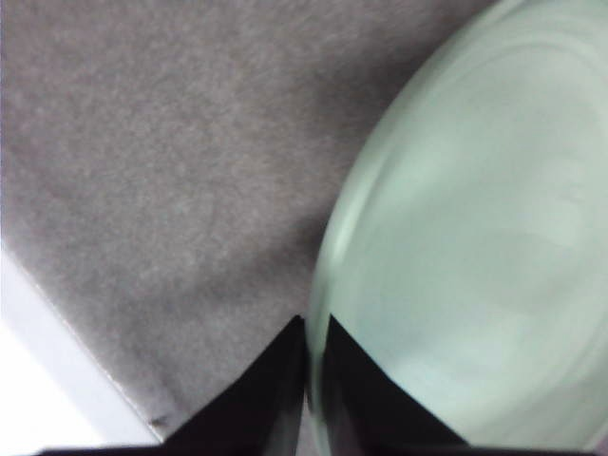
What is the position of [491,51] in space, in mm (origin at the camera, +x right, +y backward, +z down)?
(52, -126, -51)

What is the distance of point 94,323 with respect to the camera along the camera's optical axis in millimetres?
159

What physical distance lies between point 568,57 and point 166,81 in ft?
0.431

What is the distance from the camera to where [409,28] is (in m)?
0.146

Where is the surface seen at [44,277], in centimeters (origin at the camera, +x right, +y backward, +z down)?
(-9.4, -15.1, 1.8)

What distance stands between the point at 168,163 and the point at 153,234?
0.026 meters

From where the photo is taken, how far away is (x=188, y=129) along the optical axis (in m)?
0.145

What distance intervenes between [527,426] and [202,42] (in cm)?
20.4

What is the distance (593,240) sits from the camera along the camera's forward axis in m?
0.178

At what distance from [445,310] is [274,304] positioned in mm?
66

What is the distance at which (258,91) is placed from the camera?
0.145 m

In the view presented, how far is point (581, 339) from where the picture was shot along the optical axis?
19.2cm

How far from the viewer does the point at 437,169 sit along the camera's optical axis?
0.446 ft

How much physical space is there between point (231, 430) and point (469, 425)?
14.4cm

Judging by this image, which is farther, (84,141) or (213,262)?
(213,262)

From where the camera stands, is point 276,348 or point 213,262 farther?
point 213,262

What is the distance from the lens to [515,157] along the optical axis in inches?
5.94

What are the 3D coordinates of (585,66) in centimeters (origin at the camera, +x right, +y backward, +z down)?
(9.3, -14.6, -5.4)

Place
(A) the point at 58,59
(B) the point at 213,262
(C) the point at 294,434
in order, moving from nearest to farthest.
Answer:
(C) the point at 294,434 → (A) the point at 58,59 → (B) the point at 213,262

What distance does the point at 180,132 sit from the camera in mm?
145

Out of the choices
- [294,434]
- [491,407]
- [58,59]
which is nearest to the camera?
[294,434]

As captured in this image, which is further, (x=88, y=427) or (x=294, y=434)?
(x=88, y=427)

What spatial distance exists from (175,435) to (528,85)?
14.0cm
